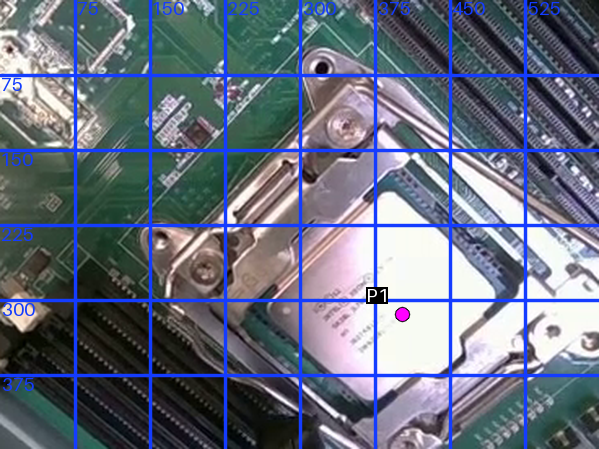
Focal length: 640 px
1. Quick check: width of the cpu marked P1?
43 mm
